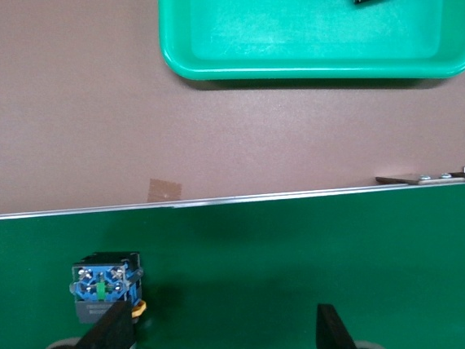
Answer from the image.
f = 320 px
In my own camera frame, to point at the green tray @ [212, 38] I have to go up.
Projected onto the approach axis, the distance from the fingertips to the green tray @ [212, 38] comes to 0.125 m.
